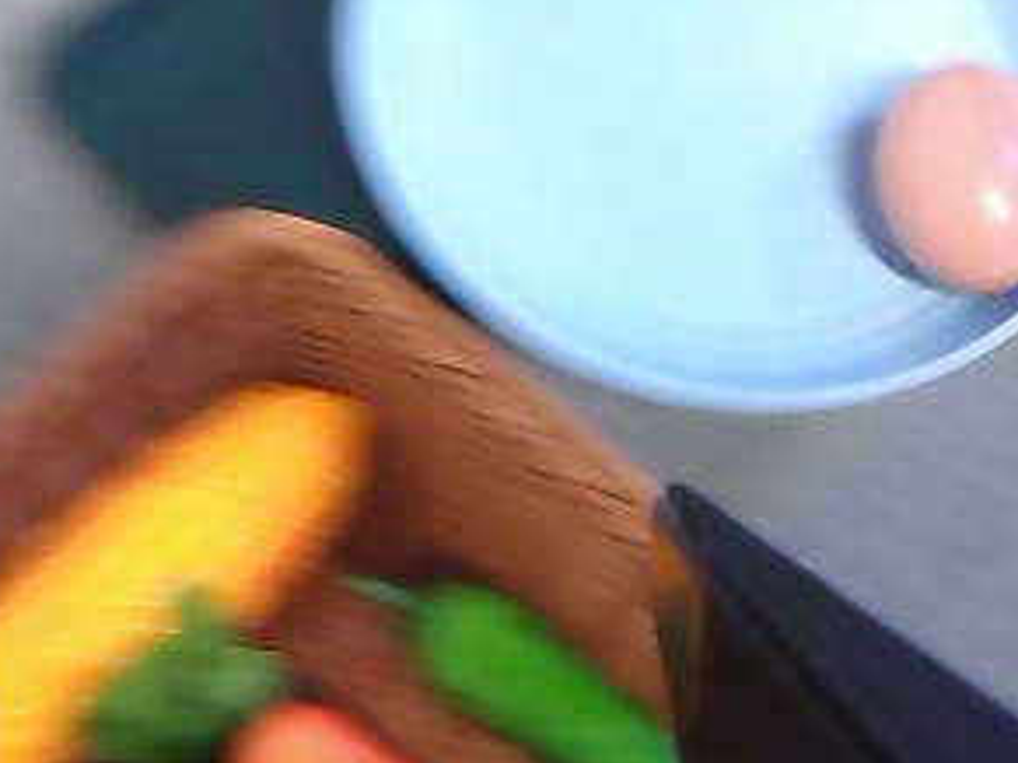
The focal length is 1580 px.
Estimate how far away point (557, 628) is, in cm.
40.4
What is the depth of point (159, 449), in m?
0.415
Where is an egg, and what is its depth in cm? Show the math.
Location: (967, 162)
Opposite edges: (970, 64), (970, 288)
Apparent span = 288 − 64 = 224 px
True span ≈ 6.3 cm
Distance = focal length × true span ÷ apparent span = 1580 × 6.3 ÷ 224 = 44.4 cm
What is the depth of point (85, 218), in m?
0.508
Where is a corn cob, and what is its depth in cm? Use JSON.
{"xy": [229, 505], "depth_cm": 40.1}
